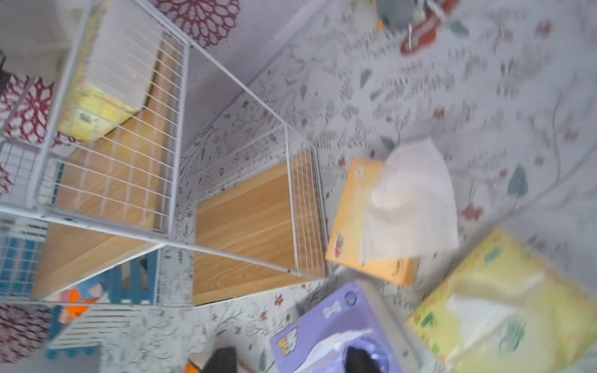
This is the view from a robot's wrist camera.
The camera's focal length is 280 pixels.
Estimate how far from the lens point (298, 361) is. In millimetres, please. 303 mm
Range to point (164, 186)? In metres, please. 0.219 m
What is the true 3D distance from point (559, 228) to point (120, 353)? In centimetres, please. 78.5 cm
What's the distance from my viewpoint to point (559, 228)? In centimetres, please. 27.7 cm
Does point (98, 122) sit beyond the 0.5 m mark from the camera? no
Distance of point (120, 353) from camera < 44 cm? no
